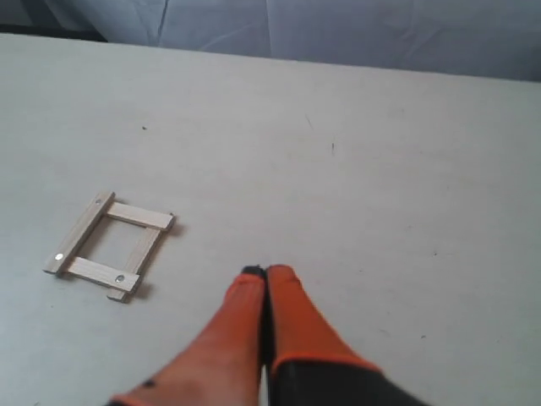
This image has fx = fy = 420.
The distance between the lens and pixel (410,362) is 36.3 cm.
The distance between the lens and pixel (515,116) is 55.4 cm.
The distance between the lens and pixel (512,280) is 40.7 cm.
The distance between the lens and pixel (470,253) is 42.8 cm.
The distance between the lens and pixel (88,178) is 52.2 cm.
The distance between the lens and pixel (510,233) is 44.1 cm.
